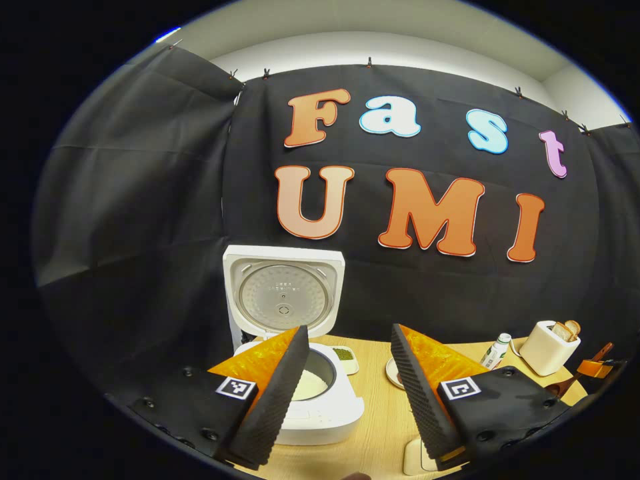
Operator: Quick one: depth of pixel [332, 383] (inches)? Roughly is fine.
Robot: 13 inches
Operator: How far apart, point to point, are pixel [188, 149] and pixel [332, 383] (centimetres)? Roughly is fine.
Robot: 99 centimetres
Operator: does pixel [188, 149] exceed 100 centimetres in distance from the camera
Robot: no
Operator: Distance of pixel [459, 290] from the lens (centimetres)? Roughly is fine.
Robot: 63 centimetres
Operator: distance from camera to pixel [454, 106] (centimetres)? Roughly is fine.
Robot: 55 centimetres
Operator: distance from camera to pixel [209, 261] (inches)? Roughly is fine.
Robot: 35 inches
